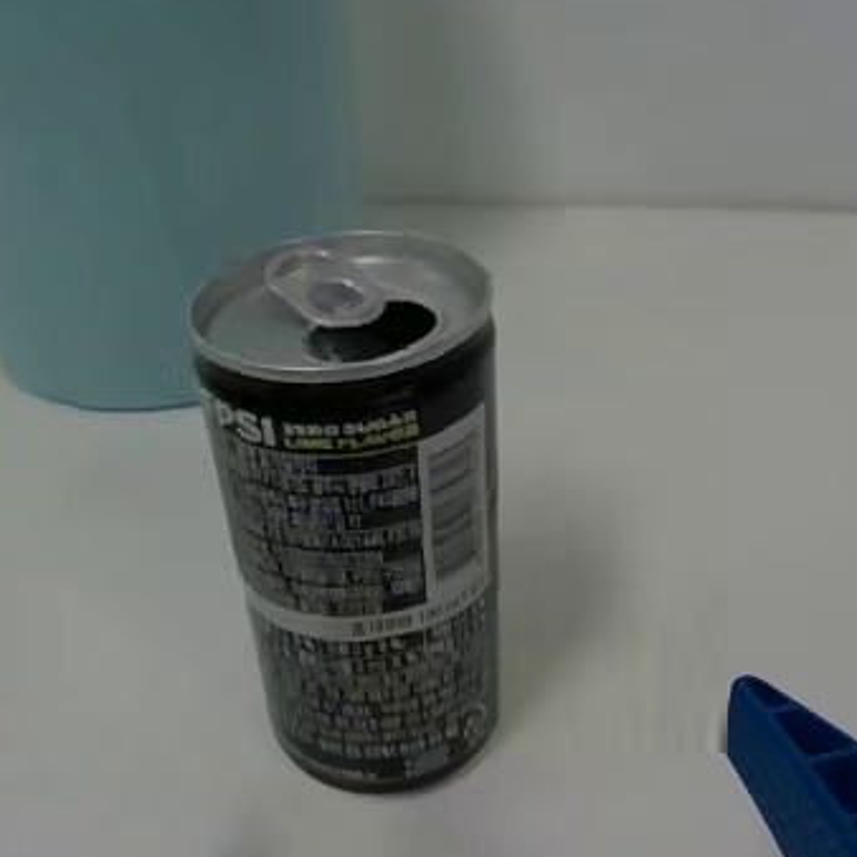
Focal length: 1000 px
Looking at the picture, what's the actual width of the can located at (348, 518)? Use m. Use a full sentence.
The estimated width of the can located at (348, 518) is 0.048 metres.
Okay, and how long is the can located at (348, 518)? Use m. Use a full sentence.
Physically, the can located at (348, 518) is about 0.111 metres in length.
